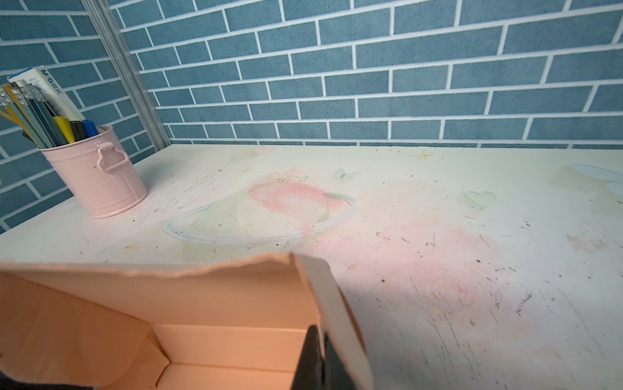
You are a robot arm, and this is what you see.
Q1. distance camera the point at [498, 287]
Use cm. A rough figure will do. Digits only.
A1. 21

Q2. Depth order question: does the point at [283, 159] come after the point at [443, 81] going away from the camera? (Y/N)
A2. Y.

Q3. Distance of the point at [96, 181] from the lens? Use cm. A rough figure will do. Digits only.
A3. 39

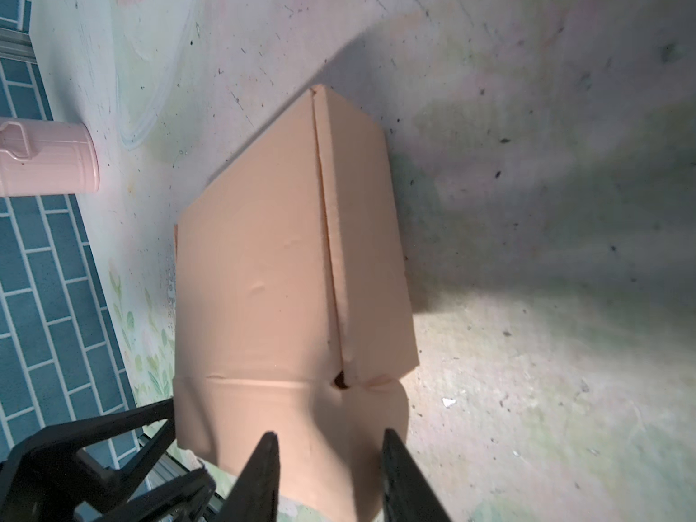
Q4. distance camera the point at [136, 133]
Use cm. A rough figure will do. Digits only.
A4. 32

Q5. Depth order question: does the point at [1, 285] come after the point at [279, 388] going away from the camera? (Y/N)
A5. Y.

Q6. Distance of the point at [412, 424] from the lens? Use cm. A rough figure will do. Digits only.
A6. 17

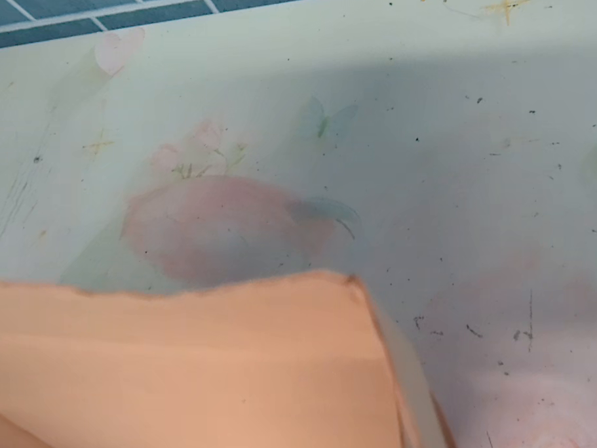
Q7. distance camera the point at [181, 248]
Use cm. A rough figure will do. Digits only.
A7. 34

Q8. Depth order question: does the point at [140, 18] come after the point at [278, 50] going away from the camera? (Y/N)
A8. Y.

Q9. Distance of the point at [0, 161] from the lens? Use cm. A rough figure will do. Digits only.
A9. 46

